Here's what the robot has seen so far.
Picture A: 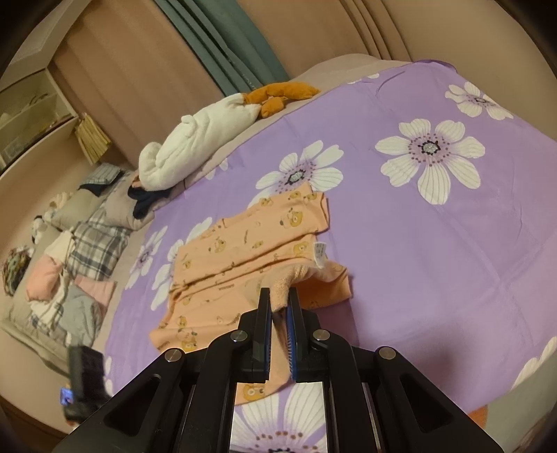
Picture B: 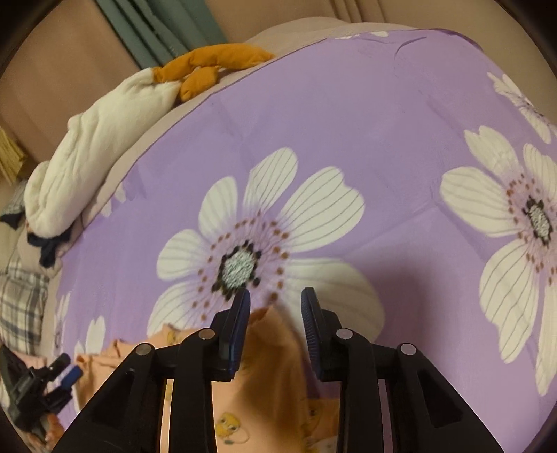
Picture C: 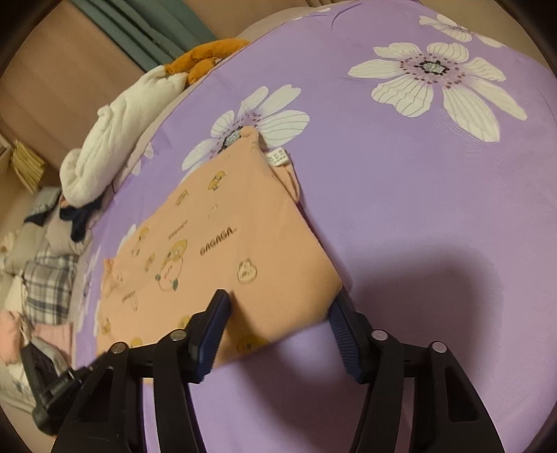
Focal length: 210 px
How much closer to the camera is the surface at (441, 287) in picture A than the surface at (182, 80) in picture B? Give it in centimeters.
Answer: 20.9 centimeters.
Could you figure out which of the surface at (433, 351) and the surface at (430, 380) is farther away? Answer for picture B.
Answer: The surface at (433, 351).
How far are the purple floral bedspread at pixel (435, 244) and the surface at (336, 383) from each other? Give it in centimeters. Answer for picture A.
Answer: Approximately 23.0 centimeters.
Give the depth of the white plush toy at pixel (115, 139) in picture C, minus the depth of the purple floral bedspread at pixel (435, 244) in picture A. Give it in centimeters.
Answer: 21.3 centimeters.
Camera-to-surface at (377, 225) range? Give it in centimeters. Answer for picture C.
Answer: Approximately 11.8 centimeters.
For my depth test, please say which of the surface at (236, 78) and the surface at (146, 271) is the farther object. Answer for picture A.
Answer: The surface at (236, 78).
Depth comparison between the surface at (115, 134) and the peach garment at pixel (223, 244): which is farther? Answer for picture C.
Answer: The surface at (115, 134).
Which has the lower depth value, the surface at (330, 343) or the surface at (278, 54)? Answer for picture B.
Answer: The surface at (330, 343).
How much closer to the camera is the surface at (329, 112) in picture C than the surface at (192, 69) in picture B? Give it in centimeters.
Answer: 18.1 centimeters.
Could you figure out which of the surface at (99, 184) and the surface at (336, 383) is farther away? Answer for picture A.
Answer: The surface at (99, 184).
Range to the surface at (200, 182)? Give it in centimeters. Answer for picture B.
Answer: Approximately 26.6 centimeters.
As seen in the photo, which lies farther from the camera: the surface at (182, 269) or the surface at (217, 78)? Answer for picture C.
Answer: The surface at (217, 78).
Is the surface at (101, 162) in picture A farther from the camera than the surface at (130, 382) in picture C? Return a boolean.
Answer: True
